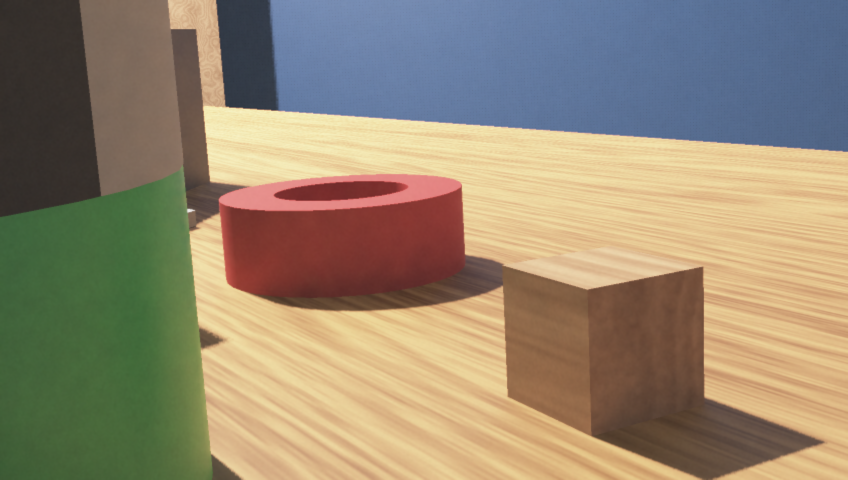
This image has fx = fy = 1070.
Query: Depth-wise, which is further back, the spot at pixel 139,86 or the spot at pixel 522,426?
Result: spot at pixel 522,426
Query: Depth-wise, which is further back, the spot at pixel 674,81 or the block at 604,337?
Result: spot at pixel 674,81
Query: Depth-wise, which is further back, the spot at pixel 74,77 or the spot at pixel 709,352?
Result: spot at pixel 709,352
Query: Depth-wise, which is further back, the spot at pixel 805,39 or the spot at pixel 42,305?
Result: spot at pixel 805,39
